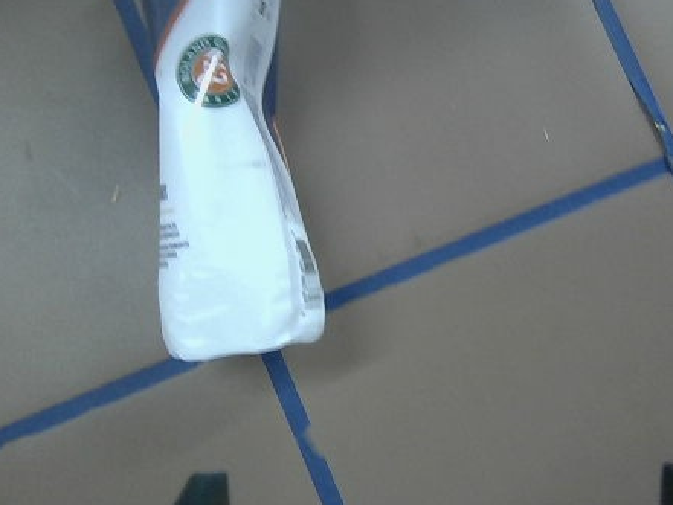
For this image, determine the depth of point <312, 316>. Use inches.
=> 11.9 inches
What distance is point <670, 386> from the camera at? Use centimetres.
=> 36.0 centimetres
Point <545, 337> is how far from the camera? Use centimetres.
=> 36.3 centimetres
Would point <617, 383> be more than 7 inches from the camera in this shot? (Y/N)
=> Y
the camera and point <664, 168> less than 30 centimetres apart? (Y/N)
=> N
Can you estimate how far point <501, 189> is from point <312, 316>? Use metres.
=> 0.132 metres
